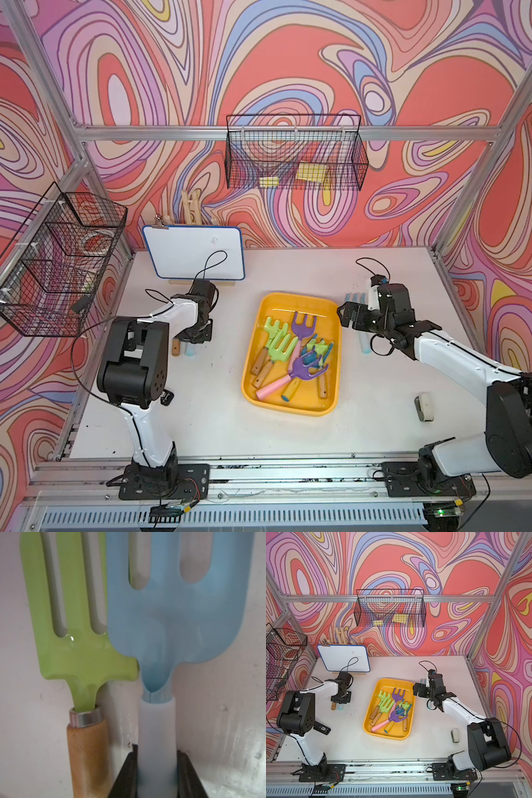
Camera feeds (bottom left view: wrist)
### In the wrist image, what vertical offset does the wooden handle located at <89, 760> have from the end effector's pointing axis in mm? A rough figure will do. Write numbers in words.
Five millimetres up.

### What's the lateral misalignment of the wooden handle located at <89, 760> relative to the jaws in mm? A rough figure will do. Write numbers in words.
Thirty-seven millimetres left.

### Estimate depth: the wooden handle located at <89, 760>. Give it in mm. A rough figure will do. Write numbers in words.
Ninety-one millimetres.

